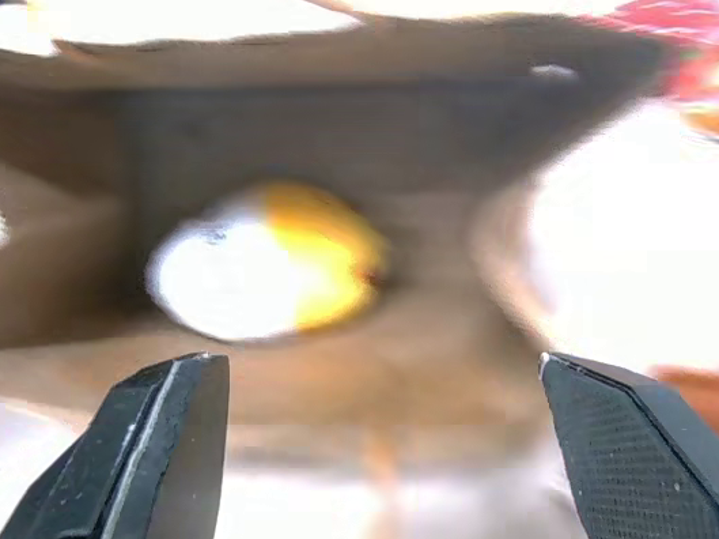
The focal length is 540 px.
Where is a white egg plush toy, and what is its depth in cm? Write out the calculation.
Position in the image: (279, 262)
Opposite edges: (250, 188), (280, 336)
Size in pixels = sqrt((280 - 250)^2 + (336 - 188)^2) = 151 px
True size ≈ 5.9 cm
Distance from the camera = focal length * true size / size in pixels = 540 * 5.9 / 151 = 21.1 cm
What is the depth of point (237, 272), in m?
0.203
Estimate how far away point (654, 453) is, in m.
0.068
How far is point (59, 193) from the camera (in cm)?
19.7
